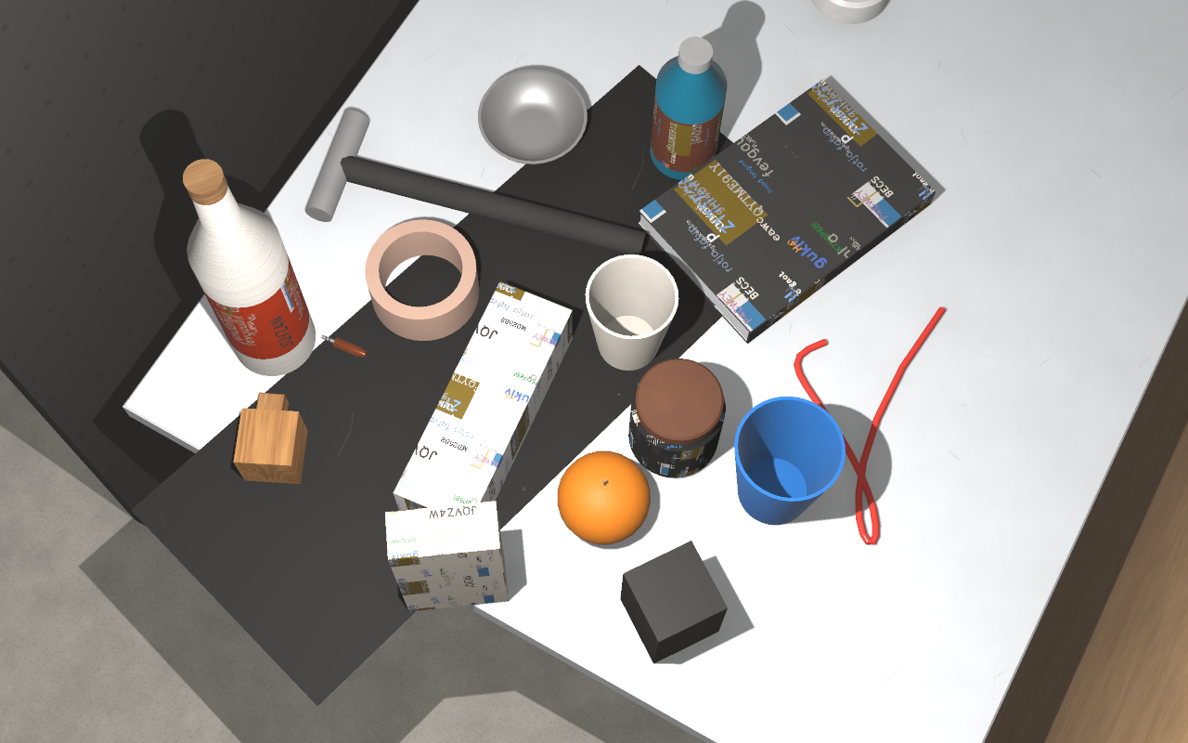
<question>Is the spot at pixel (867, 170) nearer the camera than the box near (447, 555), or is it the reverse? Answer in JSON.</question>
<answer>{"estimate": "box near (447, 555)"}</answer>
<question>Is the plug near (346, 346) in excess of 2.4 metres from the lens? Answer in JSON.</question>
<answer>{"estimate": false}</answer>
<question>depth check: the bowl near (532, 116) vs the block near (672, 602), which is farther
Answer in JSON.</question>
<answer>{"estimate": "bowl"}</answer>
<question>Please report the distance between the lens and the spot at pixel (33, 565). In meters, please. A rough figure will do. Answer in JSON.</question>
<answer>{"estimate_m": 2.0}</answer>
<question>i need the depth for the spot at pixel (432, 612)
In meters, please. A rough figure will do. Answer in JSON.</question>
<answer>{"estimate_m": 2.0}</answer>
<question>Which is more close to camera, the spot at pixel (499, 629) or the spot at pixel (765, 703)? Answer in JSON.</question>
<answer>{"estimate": "spot at pixel (765, 703)"}</answer>
